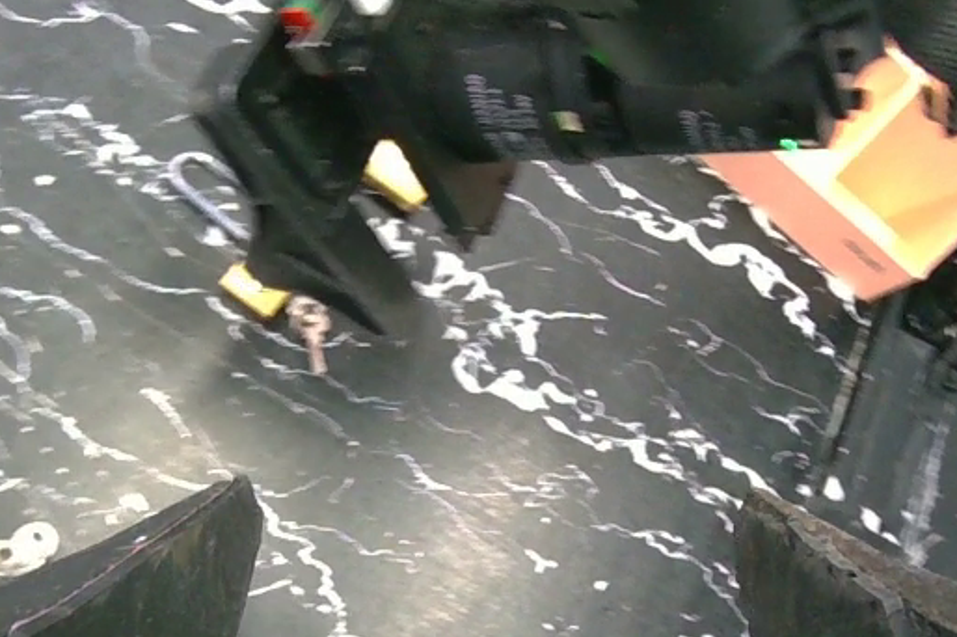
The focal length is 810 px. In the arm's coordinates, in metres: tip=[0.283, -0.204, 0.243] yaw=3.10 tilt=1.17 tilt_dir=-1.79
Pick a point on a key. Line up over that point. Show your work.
Key: pixel (310, 334)
Spot straight below the gripper: (302, 564)
Gap right in the picture ≈ -0.004 m
Gap up in the picture ≈ 0.104 m
Picture right, in the arm's axes = (cos(yaw), sin(yaw)) = (cos(3.10), sin(3.10)) = (-0.999, 0.042)
Picture up, in the arm's axes = (-sin(yaw), cos(yaw)) = (-0.042, -0.999)
Move = gap right * picture right + gap up * picture up = -0.004 * (-0.999, 0.042) + 0.104 * (-0.042, -0.999) = (0.000, -0.104) m
New position = tip + move = (0.283, -0.204) + (0.000, -0.104) = (0.283, -0.308) m
Distance to move = sqrt(0.000^2 + (-0.104)^2) = 0.104 m
Lined up before the move (within 0.02 m)? 0.104 >= 0.02, so no
